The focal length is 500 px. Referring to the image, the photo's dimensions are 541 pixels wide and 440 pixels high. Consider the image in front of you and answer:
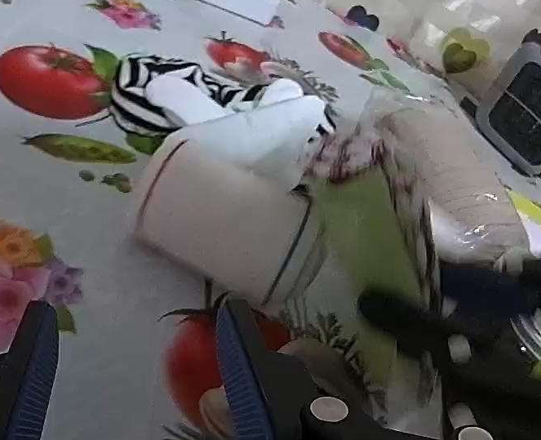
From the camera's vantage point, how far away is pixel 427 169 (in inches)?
11.51

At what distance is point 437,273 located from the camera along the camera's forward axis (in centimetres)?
18.2

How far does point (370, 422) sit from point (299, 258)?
0.121 m

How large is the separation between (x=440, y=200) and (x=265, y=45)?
0.222 metres

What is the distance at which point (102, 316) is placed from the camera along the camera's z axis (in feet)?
0.593

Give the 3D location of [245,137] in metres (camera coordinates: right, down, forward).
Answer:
(-0.012, -0.039, 0.239)

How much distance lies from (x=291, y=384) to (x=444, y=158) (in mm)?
236

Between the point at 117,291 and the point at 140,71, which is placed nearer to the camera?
the point at 117,291

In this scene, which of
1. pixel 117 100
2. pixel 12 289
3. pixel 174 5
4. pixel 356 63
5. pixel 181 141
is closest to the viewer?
pixel 12 289

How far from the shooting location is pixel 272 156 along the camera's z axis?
0.247 meters

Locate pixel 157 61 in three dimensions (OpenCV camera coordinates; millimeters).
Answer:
(-59, -86, 258)

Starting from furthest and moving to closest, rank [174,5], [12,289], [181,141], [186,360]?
[174,5] → [181,141] → [186,360] → [12,289]

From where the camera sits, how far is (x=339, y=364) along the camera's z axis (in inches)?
9.00

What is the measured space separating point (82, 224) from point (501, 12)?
62.4cm

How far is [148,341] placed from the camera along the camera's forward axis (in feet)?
0.608

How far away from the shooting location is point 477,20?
60.0 centimetres

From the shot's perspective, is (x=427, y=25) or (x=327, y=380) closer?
(x=327, y=380)

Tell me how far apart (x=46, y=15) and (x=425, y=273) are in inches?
10.99

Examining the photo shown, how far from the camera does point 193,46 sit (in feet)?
1.167

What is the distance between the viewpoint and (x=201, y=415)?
177 millimetres

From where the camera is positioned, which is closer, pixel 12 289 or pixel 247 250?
pixel 12 289

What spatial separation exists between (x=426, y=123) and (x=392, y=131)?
0.023m

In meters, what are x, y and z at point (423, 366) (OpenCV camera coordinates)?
(0.062, 0.056, 0.184)
